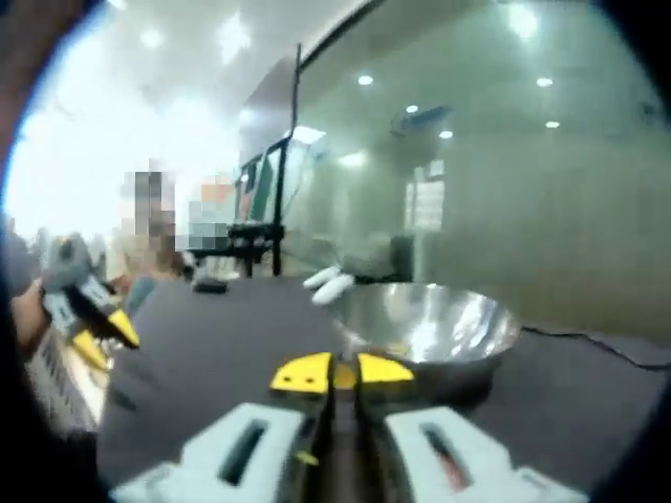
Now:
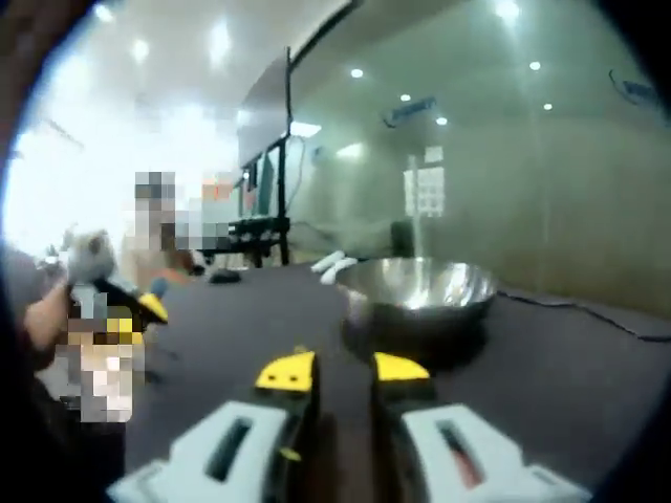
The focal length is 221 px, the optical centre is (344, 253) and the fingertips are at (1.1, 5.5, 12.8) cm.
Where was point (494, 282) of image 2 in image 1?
[515, 323]
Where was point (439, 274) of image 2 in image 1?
[450, 305]
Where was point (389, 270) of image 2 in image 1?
[393, 299]
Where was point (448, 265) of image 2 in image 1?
[460, 297]
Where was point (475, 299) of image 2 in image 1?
[490, 338]
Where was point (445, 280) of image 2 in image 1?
[455, 313]
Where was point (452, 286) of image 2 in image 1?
[463, 321]
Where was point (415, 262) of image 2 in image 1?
[424, 289]
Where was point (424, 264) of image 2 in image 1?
[433, 292]
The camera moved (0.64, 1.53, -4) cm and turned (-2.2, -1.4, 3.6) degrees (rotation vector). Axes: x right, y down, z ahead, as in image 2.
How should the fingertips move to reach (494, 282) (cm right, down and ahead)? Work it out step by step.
Same point in image 1: (515, 323)
Lens distortion: too large to triangulate
Depth ≈ 21.7 cm
Right of the camera ≈ 17.8 cm
Down from the camera ≈ 3.5 cm
From the fingertips = (right, down, depth) - fingertips = (17.8, 3.5, 21.7) - (1.1, 5.5, 12.8) = (16.7, -2.0, 8.9) cm
Would closing now pinch that exact spot? no
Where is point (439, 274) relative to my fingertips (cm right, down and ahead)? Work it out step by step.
Same point in image 1: (450, 305)
Lens distortion: too large to triangulate
Depth ≈ 32.3 cm
Right of the camera ≈ 15.0 cm
Down from the camera ≈ 3.3 cm
From the fingertips = (right, down, depth) - fingertips = (15.0, 3.3, 32.3) - (1.1, 5.5, 12.8) = (13.9, -2.2, 19.5) cm
Would closing now pinch that exact spot? no
